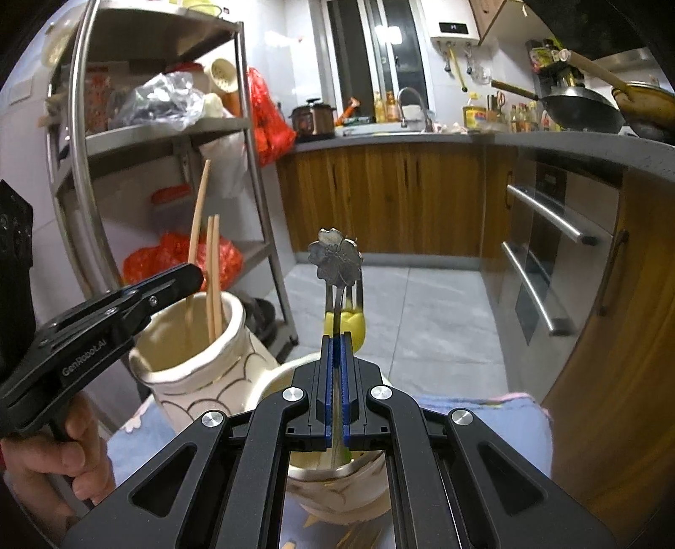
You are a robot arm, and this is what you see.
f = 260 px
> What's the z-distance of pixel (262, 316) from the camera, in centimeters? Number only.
99.6
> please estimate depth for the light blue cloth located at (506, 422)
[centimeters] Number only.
18.4
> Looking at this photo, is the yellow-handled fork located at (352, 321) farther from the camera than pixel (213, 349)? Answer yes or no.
yes
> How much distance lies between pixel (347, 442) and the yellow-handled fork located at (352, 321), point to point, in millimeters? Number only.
80
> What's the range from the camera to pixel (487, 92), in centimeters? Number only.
119.3
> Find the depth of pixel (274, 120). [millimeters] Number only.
1125
